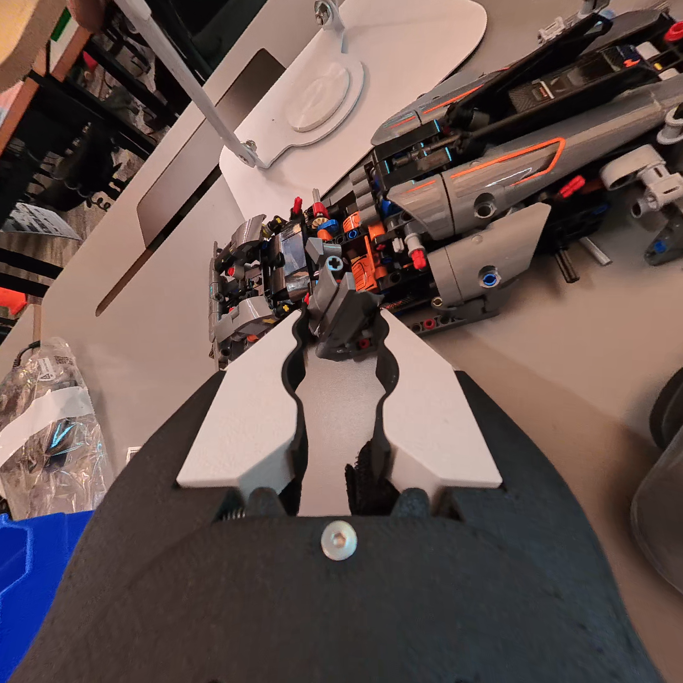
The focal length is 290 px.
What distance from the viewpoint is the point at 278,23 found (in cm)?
32.3

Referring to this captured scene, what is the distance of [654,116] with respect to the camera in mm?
95

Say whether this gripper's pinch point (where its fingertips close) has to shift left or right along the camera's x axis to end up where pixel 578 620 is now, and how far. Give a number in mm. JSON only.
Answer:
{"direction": "right", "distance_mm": 34}

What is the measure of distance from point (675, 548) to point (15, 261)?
2.543m

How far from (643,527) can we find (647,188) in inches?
4.66

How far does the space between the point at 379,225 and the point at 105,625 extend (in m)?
0.147

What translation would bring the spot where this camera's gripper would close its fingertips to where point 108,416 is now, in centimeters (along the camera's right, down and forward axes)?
(-25.2, 9.6, 15.8)

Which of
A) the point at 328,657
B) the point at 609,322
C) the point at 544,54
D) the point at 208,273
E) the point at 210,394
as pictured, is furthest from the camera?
the point at 208,273

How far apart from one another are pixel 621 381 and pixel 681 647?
0.092 m

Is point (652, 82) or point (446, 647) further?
point (652, 82)

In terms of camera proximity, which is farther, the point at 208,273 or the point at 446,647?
the point at 208,273

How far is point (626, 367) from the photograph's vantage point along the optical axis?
0.400ft

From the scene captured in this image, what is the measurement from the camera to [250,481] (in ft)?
0.207

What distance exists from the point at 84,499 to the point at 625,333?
0.400m

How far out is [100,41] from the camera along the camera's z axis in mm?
2629

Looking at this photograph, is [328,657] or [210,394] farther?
[210,394]

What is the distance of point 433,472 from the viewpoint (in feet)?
0.208

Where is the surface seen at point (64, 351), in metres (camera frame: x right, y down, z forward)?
(-0.340, 0.012, 0.351)

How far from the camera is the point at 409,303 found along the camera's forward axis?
0.500 ft

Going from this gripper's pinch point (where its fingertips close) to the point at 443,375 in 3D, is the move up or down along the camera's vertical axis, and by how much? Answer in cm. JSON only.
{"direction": "down", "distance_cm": 2.6}

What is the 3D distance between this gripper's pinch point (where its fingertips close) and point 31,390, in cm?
37.2

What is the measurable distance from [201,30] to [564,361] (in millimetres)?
1190

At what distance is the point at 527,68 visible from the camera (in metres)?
0.107

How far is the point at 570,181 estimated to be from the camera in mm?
112

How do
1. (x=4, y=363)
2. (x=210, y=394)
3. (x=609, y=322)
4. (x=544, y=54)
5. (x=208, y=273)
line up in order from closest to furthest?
(x=210, y=394)
(x=544, y=54)
(x=609, y=322)
(x=208, y=273)
(x=4, y=363)

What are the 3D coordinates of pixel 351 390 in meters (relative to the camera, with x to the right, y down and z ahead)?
(0.006, 0.031, 0.181)

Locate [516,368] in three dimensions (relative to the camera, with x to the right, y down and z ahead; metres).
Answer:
(0.086, 0.013, 0.141)
